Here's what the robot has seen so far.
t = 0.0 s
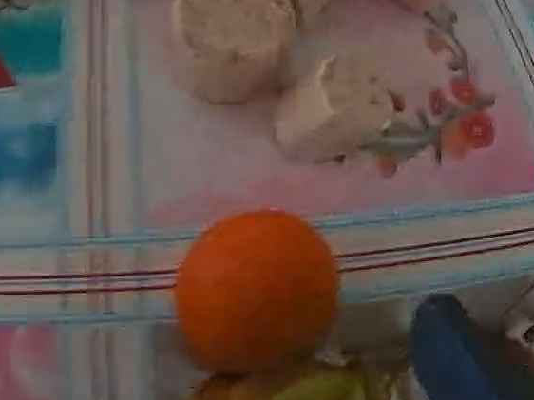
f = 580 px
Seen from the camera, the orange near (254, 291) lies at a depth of 109 millimeters.
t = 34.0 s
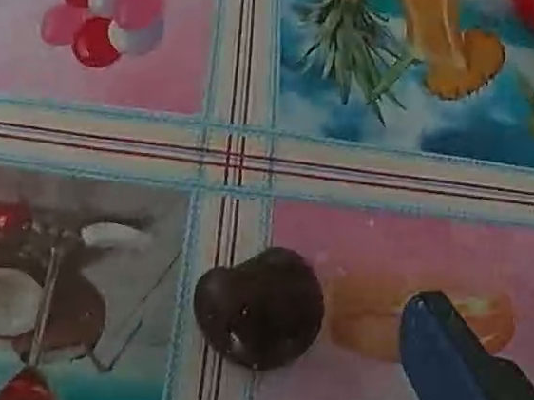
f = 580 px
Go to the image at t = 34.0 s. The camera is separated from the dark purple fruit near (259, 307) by 121 millimeters.
